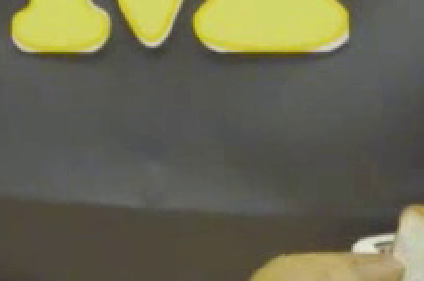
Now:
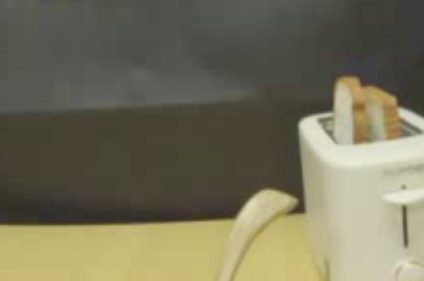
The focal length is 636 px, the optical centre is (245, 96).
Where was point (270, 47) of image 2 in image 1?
[322, 153]
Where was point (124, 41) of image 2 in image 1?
[138, 125]
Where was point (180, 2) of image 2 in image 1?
[214, 86]
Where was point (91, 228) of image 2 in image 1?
out of view
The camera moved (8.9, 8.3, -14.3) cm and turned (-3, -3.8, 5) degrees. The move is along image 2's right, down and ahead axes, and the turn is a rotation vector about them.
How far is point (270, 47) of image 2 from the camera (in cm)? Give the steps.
Same point in image 1: (322, 153)
Lens distortion: too large to triangulate
Depth by eye ~ 75.1 cm
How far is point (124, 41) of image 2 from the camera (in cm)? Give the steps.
Same point in image 1: (138, 125)
Lens distortion: too large to triangulate
Depth by eye ~ 78.8 cm
